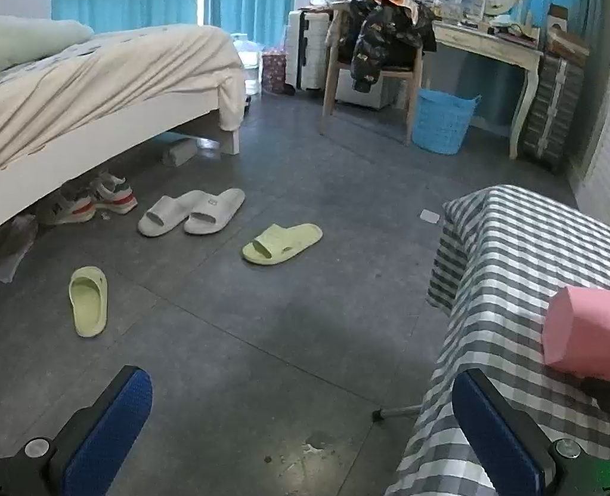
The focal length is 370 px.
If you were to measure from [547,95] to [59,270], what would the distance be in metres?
2.464

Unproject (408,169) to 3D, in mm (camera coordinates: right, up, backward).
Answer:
(478, 363, -1628)

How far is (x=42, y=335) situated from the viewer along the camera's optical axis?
29.49 inches

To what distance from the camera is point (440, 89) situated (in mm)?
2327

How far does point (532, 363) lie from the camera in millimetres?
193

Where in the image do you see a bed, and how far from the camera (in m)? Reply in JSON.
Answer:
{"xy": [15, 108], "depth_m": 0.659}

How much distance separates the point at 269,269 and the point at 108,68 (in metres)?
0.779

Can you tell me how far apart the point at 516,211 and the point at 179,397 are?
0.690m

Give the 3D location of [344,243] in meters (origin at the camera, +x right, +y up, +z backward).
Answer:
(0.122, 0.013, -1.139)

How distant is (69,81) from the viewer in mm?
778

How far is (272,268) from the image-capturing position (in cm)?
102.2

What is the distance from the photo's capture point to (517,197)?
1.213 feet

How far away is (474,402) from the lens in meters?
0.090

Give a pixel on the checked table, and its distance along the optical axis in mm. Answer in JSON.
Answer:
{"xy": [493, 246], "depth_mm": 290}

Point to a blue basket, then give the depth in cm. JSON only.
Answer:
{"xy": [445, 120], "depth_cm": 169.2}

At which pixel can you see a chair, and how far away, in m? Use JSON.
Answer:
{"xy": [415, 94], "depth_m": 1.688}

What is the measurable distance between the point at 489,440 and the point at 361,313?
0.851 metres

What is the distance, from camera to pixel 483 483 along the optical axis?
0.442 feet

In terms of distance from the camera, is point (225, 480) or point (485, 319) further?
point (225, 480)

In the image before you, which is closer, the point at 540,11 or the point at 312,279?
the point at 312,279

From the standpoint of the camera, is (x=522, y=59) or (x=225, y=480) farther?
(x=522, y=59)
